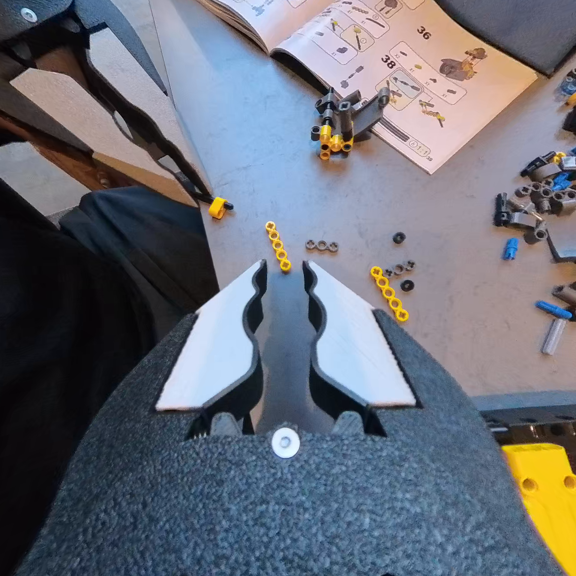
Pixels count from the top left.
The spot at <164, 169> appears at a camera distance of 0.160 m.
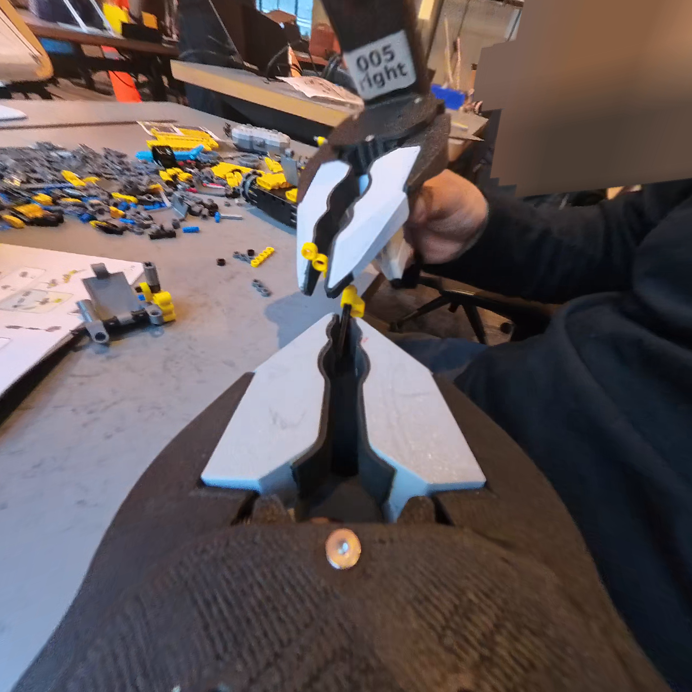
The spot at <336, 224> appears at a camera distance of 0.169 m.
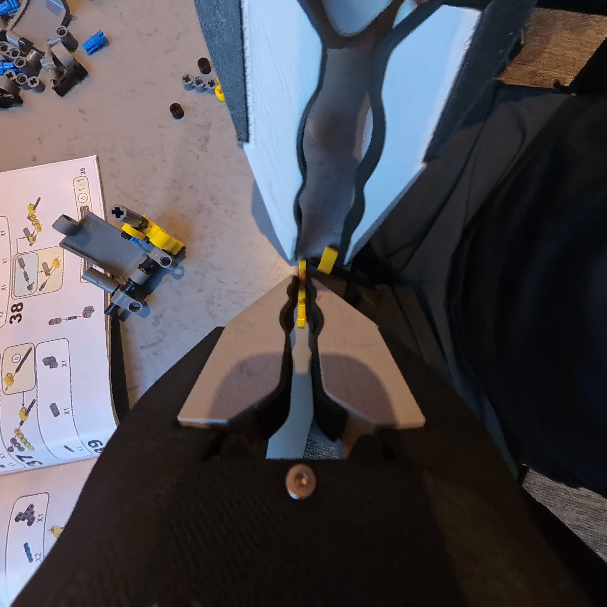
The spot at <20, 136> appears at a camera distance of 0.163 m.
